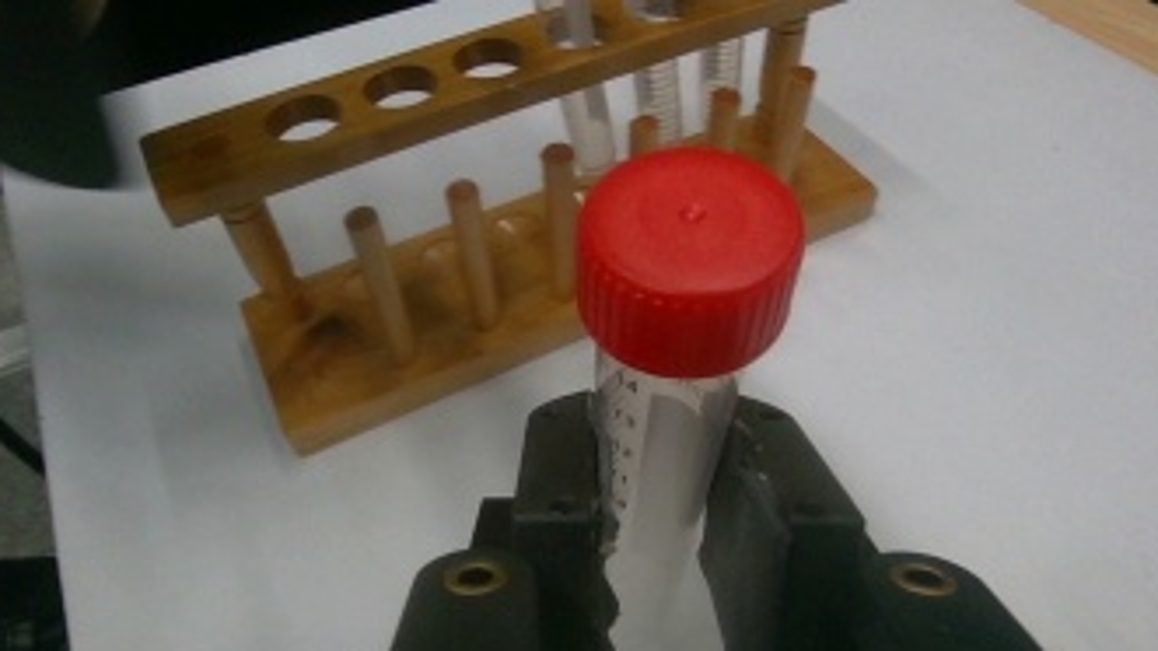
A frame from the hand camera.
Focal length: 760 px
**Question:** What's the range from the camera to the red cap at <690, 236>?
**Answer:** The distance from the camera to the red cap at <690, 236> is 5.6 cm.

**Question:** Camera distance of the wooden rack at <383, 330>?
**Answer:** Along the camera's viewing axis, the wooden rack at <383, 330> is 24.3 cm out.

**Question:** Please work out how wide the red cap at <690, 236> is.
**Answer:** The true width of the red cap at <690, 236> is 1.6 cm.

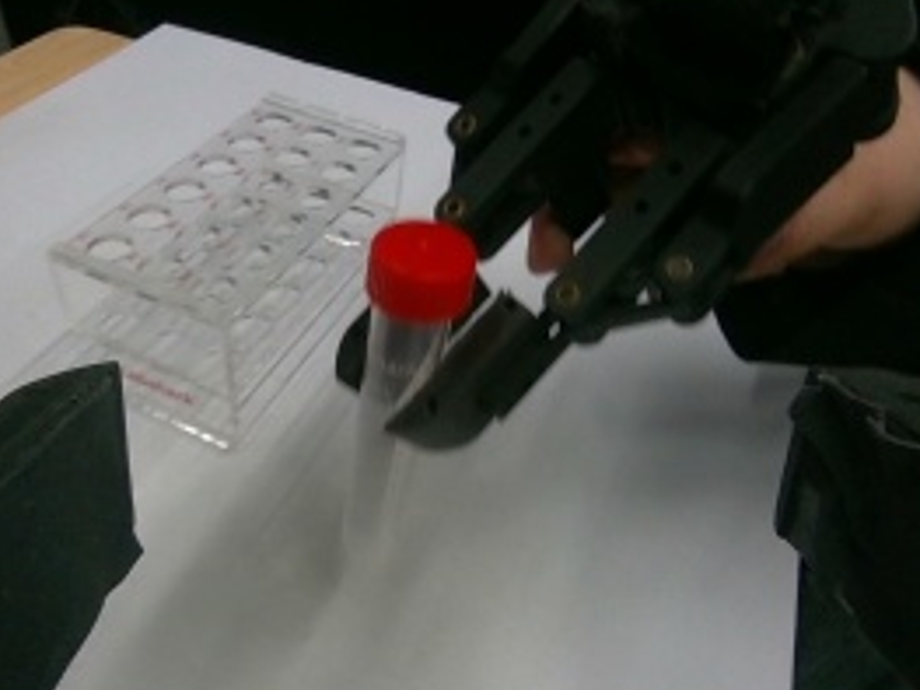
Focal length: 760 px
**Question:** What's the range from the camera to the red cap at <425, 253>?
**Answer:** The distance from the camera to the red cap at <425, 253> is 14.4 cm.

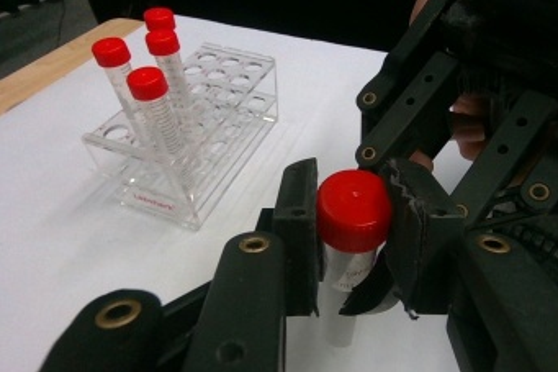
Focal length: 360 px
**Question:** What's the range from the camera to the red screw cap at <146, 82>?
**Answer:** The distance from the camera to the red screw cap at <146, 82> is 20.2 cm.

